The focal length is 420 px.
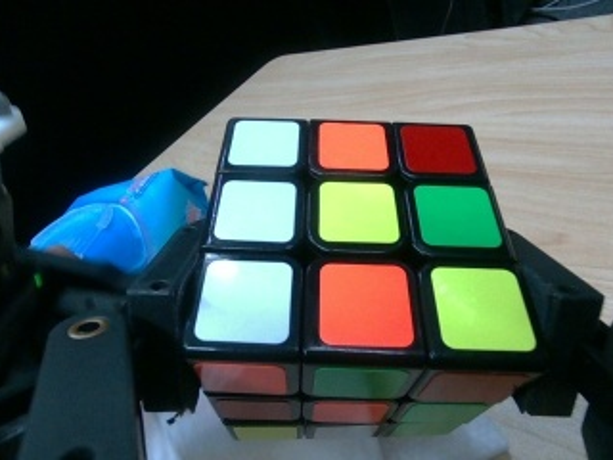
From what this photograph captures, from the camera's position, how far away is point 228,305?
6.3 cm

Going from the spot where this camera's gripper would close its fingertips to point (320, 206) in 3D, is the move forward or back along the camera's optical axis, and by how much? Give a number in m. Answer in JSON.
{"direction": "back", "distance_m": 0.041}

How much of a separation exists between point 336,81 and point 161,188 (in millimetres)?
258

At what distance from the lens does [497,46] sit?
38.7 cm

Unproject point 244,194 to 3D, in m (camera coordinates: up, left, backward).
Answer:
(0.006, 0.011, -0.072)

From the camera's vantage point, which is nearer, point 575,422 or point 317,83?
point 575,422

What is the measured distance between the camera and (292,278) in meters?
0.06

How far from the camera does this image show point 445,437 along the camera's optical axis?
0.568 feet

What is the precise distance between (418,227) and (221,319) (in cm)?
3.5

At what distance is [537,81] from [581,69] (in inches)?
1.14

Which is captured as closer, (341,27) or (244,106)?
(244,106)

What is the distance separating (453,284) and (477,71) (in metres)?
0.36

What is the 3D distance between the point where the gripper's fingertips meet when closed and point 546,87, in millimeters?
291

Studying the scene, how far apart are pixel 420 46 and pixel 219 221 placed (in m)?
0.46

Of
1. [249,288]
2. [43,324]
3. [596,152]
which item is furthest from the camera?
[596,152]

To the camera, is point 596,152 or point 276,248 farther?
point 596,152

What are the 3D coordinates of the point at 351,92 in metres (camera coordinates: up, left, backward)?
(0.147, -0.048, -0.446)

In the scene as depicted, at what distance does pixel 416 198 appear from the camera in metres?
0.07

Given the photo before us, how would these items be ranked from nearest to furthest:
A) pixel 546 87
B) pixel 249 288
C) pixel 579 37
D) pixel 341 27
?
pixel 249 288, pixel 546 87, pixel 579 37, pixel 341 27

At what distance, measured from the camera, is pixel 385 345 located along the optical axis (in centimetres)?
5.9

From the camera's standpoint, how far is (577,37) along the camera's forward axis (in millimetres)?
343

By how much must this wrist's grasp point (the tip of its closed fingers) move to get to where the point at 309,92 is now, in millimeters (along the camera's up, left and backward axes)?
(171, 4, -380)

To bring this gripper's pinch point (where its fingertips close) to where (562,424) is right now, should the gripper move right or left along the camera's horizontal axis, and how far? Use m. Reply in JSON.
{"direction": "right", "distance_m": 0.092}

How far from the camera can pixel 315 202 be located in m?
0.07

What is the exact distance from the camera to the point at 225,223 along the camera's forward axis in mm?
69

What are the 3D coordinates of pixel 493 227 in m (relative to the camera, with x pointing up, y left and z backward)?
(0.000, -0.031, -0.070)
